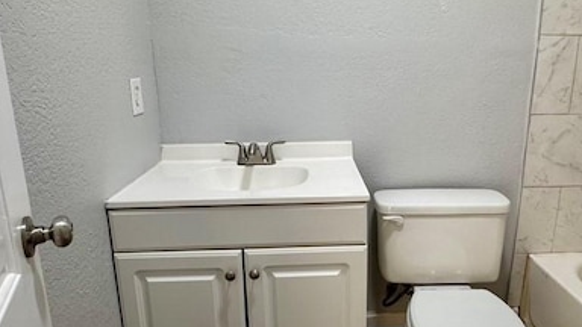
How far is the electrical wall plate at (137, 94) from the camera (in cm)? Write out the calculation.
Edge pixels: (134, 77), (138, 116)
Real size: about 13.5 cm
Size in the image = sqrt((138 - 134)^2 + (116 - 77)^2) = 39 px
Focal length: about 390 px
Distance = focal length * real size / size in the image = 390 * 13.5 / 39 = 135.0 cm
